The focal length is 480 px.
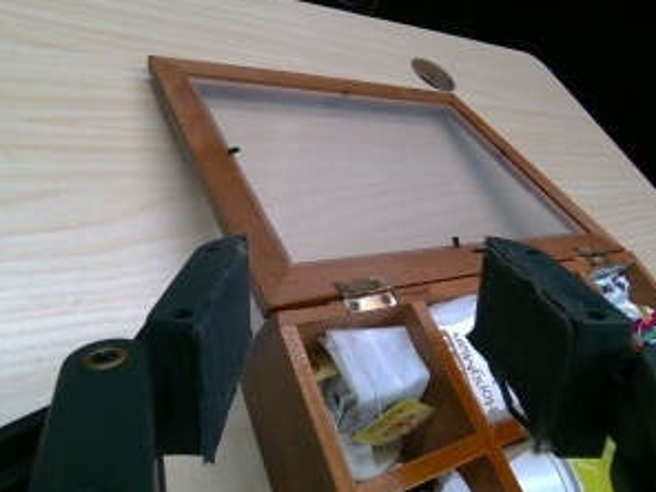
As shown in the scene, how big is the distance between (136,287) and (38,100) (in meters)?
0.121

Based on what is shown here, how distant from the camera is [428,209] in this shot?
0.331 meters

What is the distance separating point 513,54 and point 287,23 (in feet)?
1.103

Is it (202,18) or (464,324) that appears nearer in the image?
(464,324)

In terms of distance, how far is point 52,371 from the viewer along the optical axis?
0.177m

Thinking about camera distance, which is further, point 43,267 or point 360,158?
point 360,158

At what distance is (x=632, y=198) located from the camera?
0.498m

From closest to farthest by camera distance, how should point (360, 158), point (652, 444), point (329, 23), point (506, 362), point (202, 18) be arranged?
1. point (652, 444)
2. point (506, 362)
3. point (360, 158)
4. point (202, 18)
5. point (329, 23)

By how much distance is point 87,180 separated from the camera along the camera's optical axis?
23.2 cm

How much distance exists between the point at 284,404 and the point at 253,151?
169 mm

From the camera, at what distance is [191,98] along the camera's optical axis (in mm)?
267

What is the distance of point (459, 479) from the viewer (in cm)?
17.0

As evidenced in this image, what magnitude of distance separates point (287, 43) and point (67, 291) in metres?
0.276

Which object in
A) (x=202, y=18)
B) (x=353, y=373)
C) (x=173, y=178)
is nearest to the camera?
(x=353, y=373)

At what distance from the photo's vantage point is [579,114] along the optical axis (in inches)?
22.79

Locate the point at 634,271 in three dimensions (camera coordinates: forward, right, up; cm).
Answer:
(30.6, 19.6, -1.6)

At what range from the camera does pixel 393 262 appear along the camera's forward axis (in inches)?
8.63

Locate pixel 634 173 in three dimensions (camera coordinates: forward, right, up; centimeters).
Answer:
(53.9, 34.5, 8.1)

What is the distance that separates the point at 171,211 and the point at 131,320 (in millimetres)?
64

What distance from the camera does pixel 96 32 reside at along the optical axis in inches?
11.79

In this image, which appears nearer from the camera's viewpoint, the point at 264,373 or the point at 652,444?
the point at 652,444

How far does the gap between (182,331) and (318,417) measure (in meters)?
0.096

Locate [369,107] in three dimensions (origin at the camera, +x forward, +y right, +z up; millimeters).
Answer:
(372, 31, 107)
